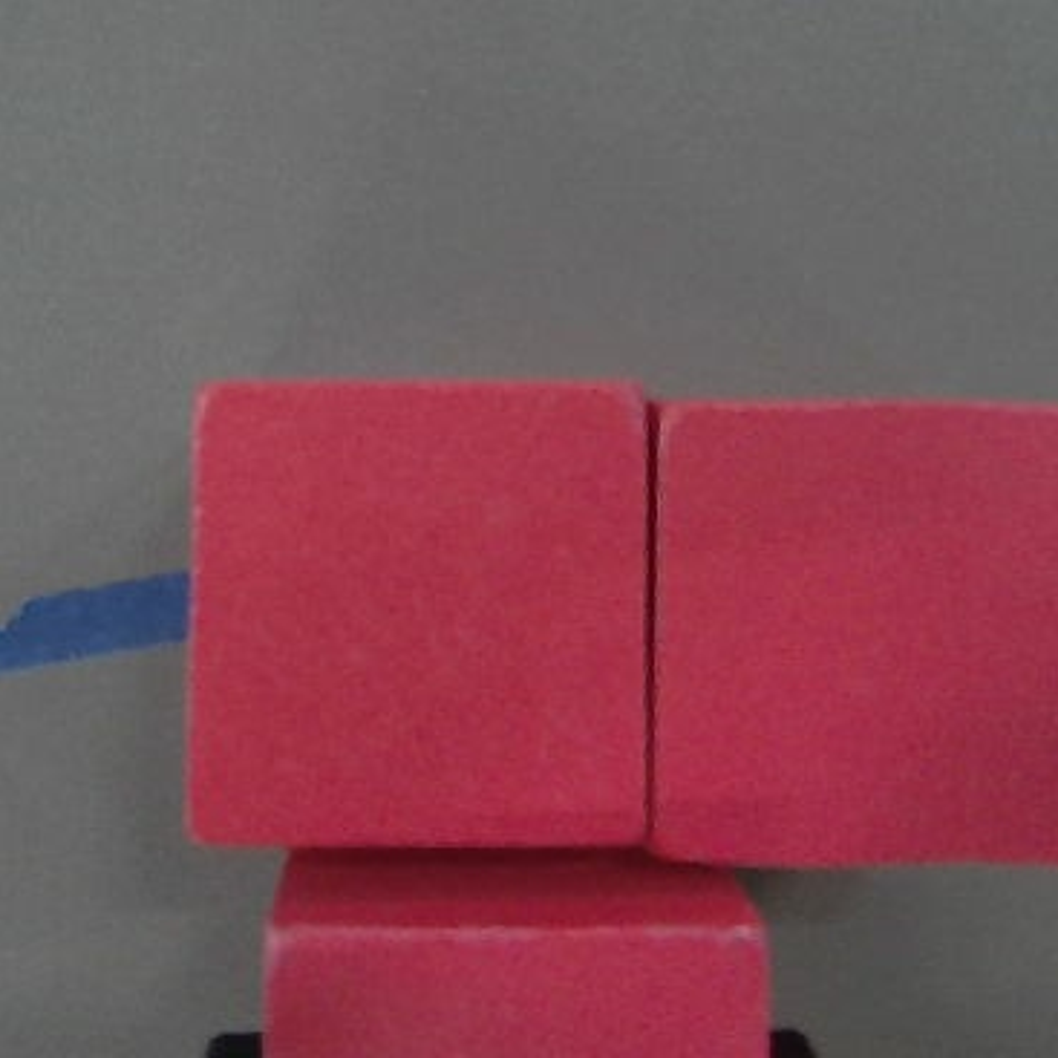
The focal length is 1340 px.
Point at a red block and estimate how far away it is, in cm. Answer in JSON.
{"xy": [402, 955], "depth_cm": 13.8}
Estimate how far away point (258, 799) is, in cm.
14.3
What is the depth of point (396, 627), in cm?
14.5
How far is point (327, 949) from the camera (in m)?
0.14
